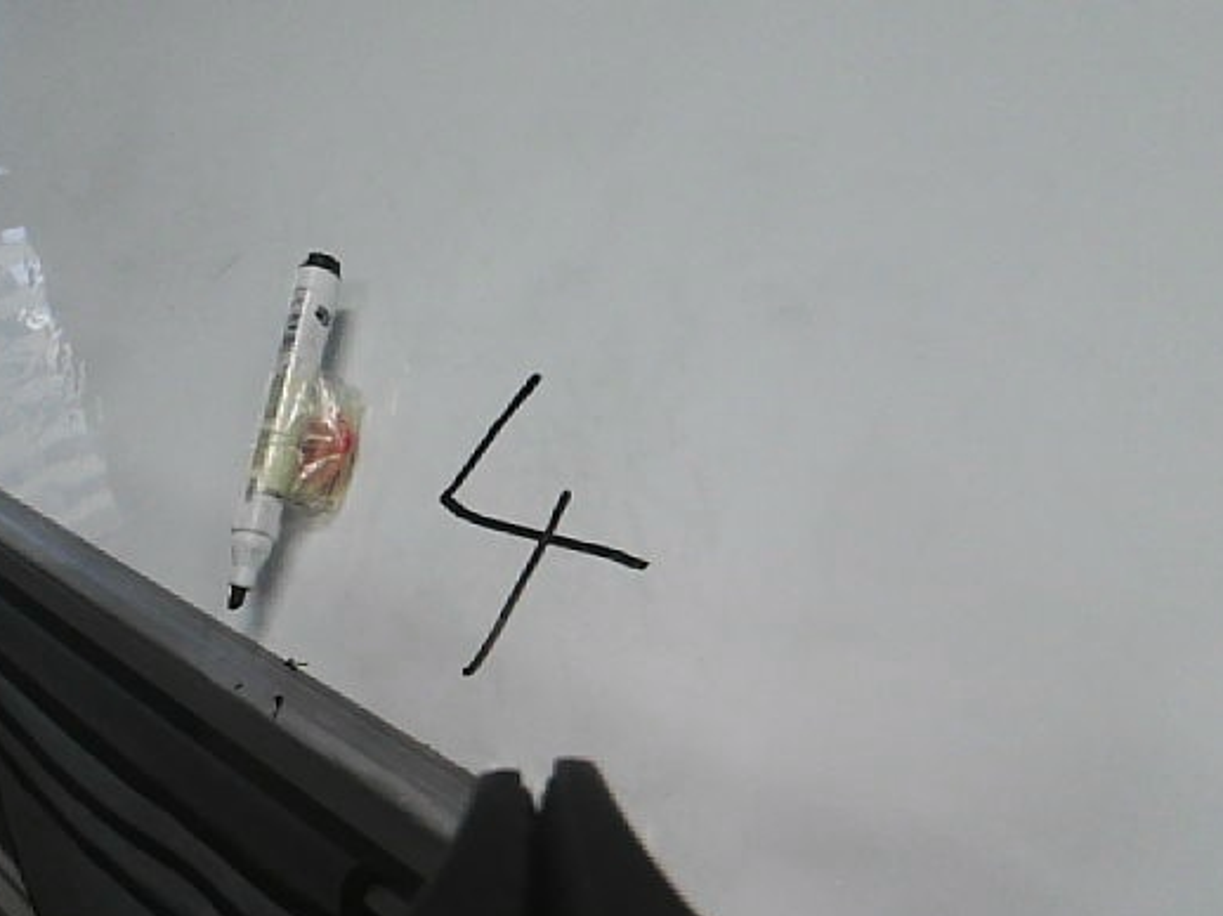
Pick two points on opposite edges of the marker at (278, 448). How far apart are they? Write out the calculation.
True span ≈ 13.0 cm
Edge pixels: (238, 607), (328, 255)
Span in the image = √((328 - 238)² + (607 - 255)²) = 363 px
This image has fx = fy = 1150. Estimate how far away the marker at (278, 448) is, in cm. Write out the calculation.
Distance = focal length × true span / span in the image = 1150 × 13.0 / 363 = 41.2 cm
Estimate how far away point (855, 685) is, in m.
0.27
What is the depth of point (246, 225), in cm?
48.8
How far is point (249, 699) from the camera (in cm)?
37.4
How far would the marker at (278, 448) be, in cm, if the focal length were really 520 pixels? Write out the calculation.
Distance = focal length × true span / span in the image = 520 × 13.0 / 363 = 18.6 cm
